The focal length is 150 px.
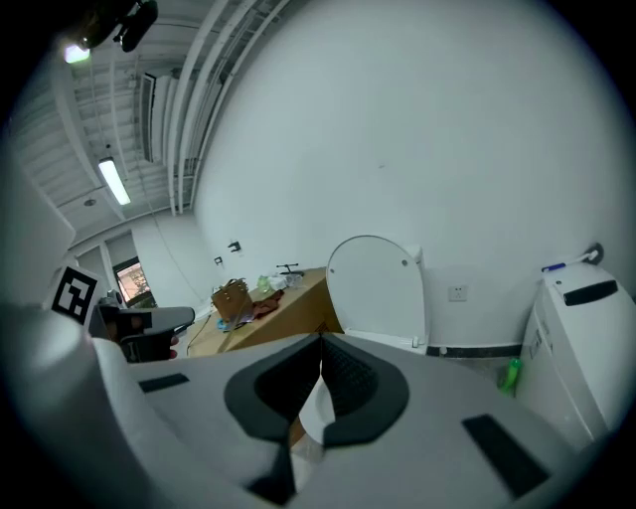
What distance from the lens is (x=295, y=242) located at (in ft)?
3.352

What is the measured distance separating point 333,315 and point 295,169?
854 millimetres

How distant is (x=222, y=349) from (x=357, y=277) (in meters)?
0.533

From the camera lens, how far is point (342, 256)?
1.830 ft

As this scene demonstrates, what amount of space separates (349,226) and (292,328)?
54.5 cm

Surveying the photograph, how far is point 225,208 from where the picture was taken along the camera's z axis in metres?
1.555

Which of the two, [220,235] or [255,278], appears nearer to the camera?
[255,278]

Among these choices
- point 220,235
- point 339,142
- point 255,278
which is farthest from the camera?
point 220,235

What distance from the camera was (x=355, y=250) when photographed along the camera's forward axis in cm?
51.6

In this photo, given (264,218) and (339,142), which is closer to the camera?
(339,142)

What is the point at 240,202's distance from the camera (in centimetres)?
128.7

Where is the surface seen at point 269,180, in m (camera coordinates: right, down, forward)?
(-0.354, -0.541, 0.964)

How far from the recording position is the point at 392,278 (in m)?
0.454

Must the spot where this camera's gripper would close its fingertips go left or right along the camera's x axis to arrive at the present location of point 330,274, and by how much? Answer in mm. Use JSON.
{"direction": "right", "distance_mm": 50}

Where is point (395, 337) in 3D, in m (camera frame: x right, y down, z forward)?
(0.278, 0.298, 0.486)

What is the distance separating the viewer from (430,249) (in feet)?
1.804

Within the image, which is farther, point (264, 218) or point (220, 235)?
point (220, 235)

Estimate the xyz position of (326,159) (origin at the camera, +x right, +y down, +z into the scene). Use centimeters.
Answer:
(3.2, -48.7, 67.3)

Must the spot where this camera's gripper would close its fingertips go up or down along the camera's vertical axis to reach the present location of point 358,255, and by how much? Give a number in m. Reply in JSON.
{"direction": "up", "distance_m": 0.057}

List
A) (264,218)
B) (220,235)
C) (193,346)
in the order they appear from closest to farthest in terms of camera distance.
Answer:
(193,346), (264,218), (220,235)

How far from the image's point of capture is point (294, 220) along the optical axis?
3.124ft

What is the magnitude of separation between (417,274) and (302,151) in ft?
2.683

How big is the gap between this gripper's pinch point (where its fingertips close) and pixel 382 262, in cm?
41.3

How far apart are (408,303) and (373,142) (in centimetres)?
63.9

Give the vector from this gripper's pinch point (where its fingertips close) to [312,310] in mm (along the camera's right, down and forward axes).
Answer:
(-28, 196, 569)

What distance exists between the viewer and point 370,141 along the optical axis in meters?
0.526

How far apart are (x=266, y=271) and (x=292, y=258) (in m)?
0.468
